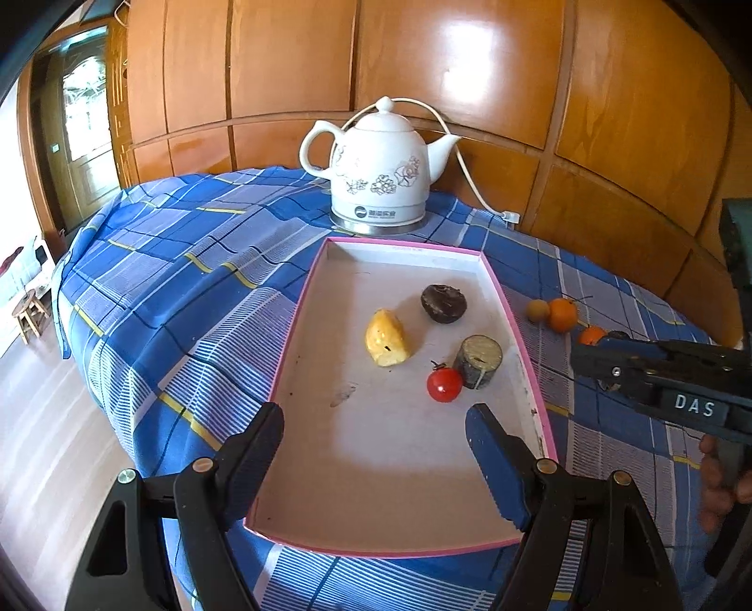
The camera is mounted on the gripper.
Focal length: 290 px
Tearing strips off a print of this image starting at its bottom, which of the dark round fruit at (442,302) or the white electric kettle is torn away first?
a. the dark round fruit b. the white electric kettle
Answer: a
Cropping away the upper part of the picture bit by bit, which of the white electric kettle or the red tomato at (445,380) is the last to remain?
a. the white electric kettle b. the red tomato
Answer: b
Comparing closeness to the camera, which of these claims is a mistake: the white electric kettle is nearer or the red tomato at (445,380) is nearer?
a. the white electric kettle is nearer b. the red tomato is nearer
Answer: a
